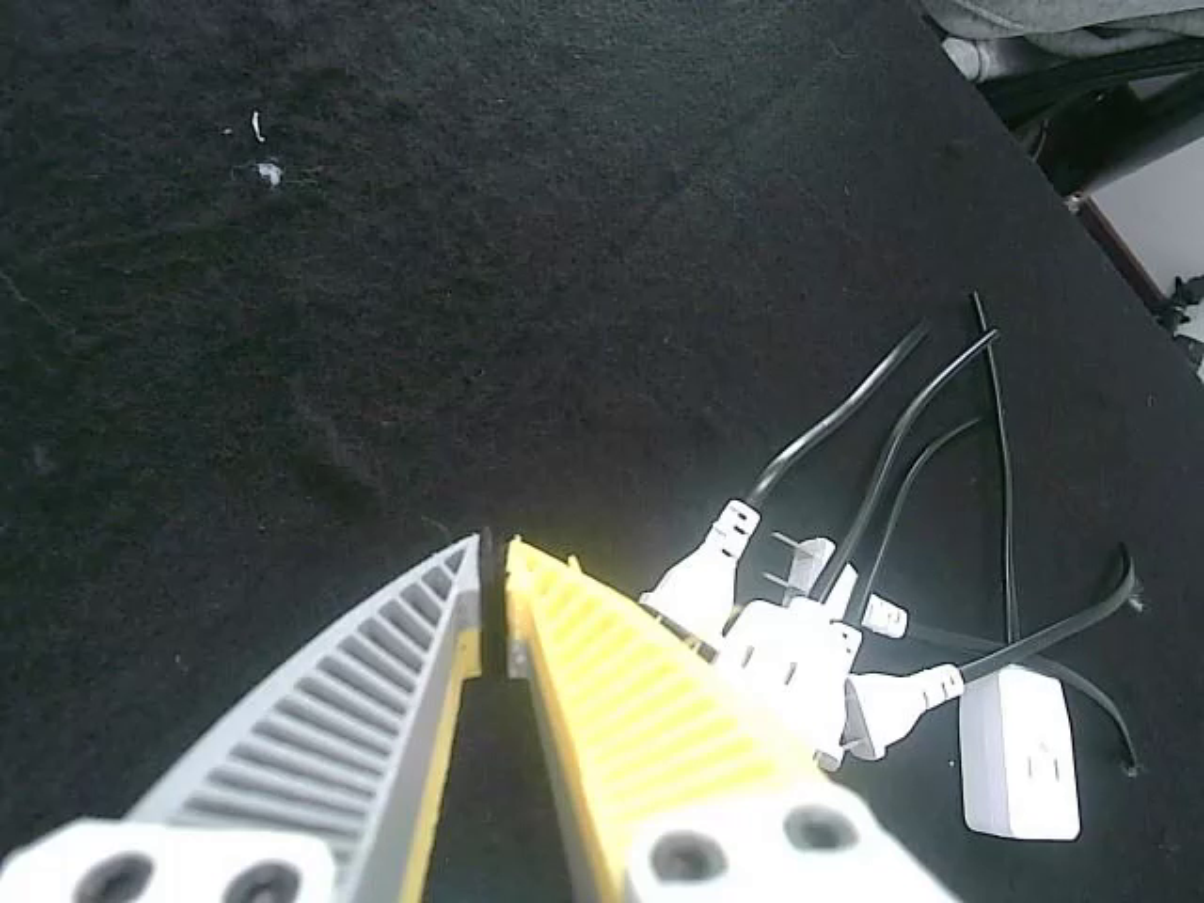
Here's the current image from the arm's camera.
- breadth of the white outlet block at (1020, 751): 3.3 centimetres
- the white outlet block at (1020, 751) distance from viewpoint: 25.1 centimetres
